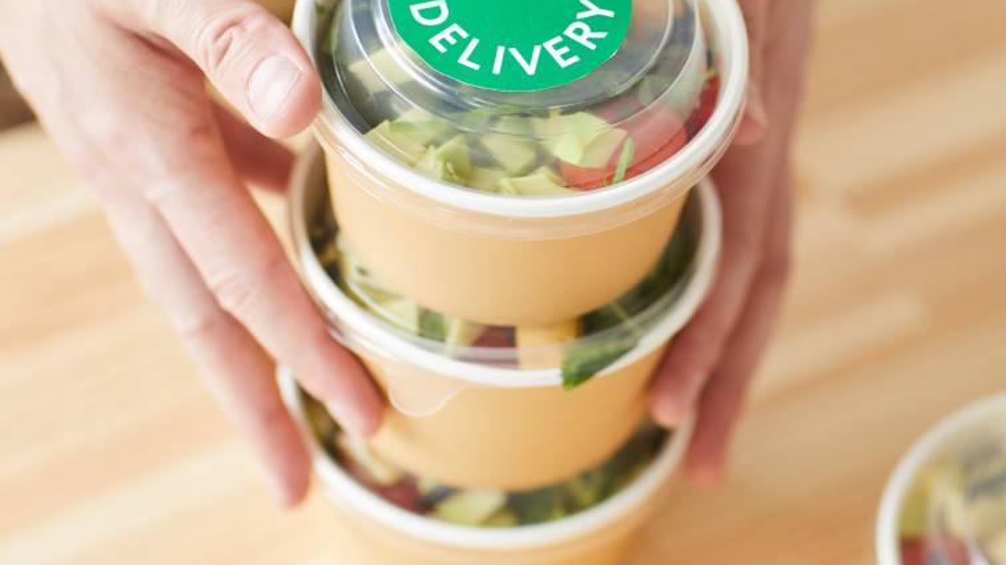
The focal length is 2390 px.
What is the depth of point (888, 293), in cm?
114.1
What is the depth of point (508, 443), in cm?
90.0
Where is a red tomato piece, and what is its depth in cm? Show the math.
Location: (644, 150)
Opposite edges: (570, 185), (681, 122)
Span in the image = √((681 − 570)² + (185 − 122)²) = 128 px
True span ≈ 4.4 cm
Distance from the camera = focal length × true span / span in the image = 2390 × 4.4 / 128 = 82.2 cm
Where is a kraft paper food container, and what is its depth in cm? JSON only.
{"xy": [502, 125], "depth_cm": 81.5}
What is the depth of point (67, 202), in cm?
112.6
